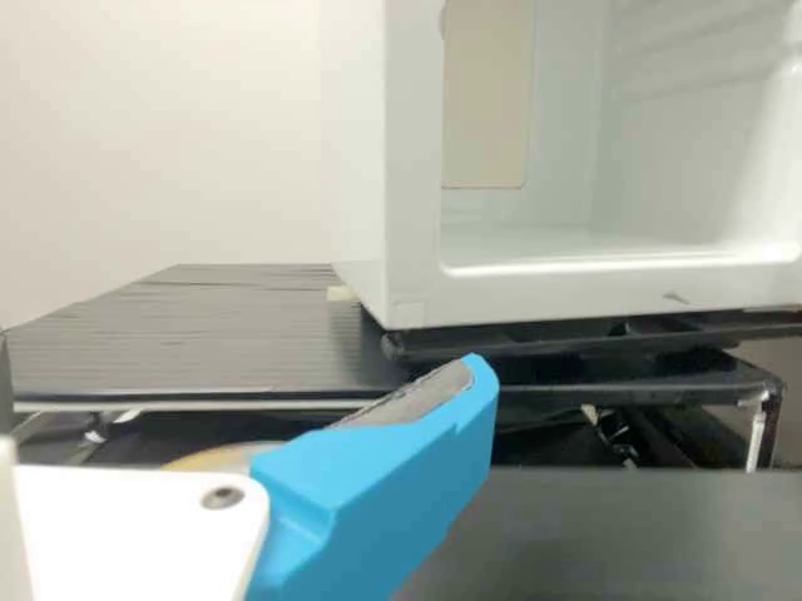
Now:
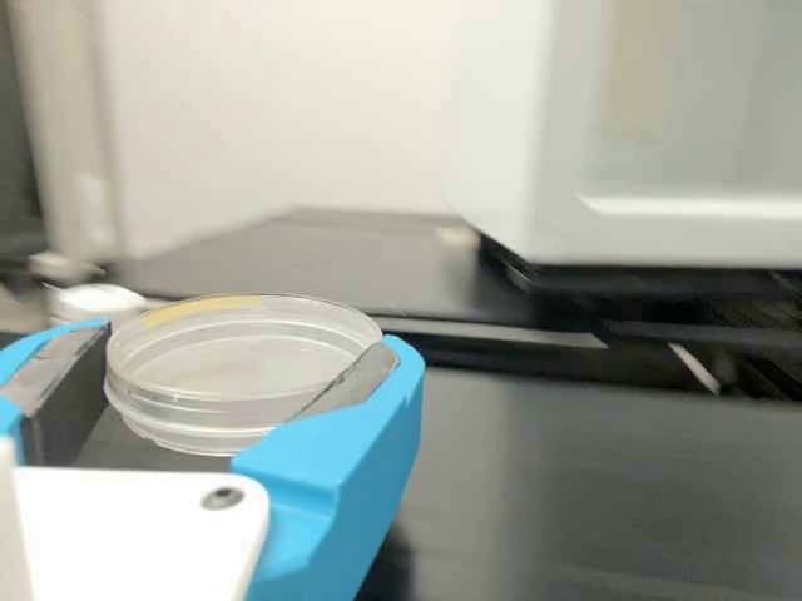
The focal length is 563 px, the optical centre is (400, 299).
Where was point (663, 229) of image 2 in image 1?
[513, 290]
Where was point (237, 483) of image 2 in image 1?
on the gripper
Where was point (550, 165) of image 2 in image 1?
[401, 235]
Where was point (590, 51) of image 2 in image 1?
[427, 127]
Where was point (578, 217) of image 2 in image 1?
[433, 283]
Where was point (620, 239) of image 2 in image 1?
[475, 302]
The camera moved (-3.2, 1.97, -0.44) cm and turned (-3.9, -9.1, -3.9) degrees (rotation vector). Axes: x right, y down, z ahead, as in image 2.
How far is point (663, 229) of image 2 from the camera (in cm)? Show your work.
In image 1: (513, 290)
Lens distortion: small
Corrected for the turn = (513, 290) rotated by (3.9, 9.1, 3.9) degrees = (612, 261)
Disparity in x = 612 − 663 = -51 px
Pixels from centre = 612 − 400 = 212 px
Depth = (focal length × move right − pixels from centre × move ahead) ÷ disparity = (563 × (-3.2) − 212 × (-0.44)) ÷ (-51) = (-1801.6 − (-93.28)) ÷ (-51) = -1708.32 ÷ (-51) = 33.5 cm
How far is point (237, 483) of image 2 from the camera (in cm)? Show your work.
In image 1: it moves with the camera, so can't triangulate
Depth by eye ≈ 7.0 cm
